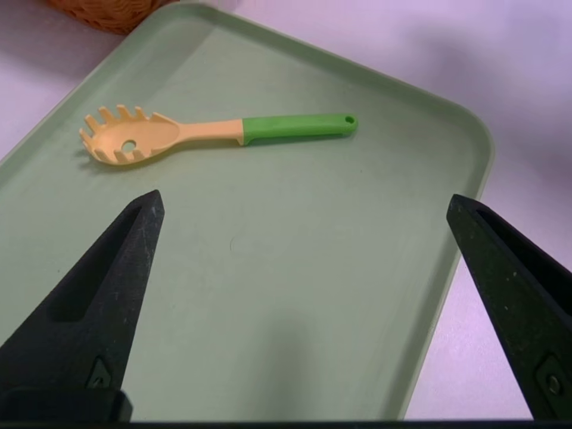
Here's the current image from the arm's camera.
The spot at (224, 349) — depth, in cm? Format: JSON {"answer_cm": 20.1}
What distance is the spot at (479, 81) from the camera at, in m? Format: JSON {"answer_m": 0.295}
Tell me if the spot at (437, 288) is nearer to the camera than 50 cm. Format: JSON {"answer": true}
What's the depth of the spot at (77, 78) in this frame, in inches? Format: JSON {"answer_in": 11.0}
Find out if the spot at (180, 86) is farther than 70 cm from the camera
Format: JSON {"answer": false}
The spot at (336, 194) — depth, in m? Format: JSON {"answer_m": 0.244}
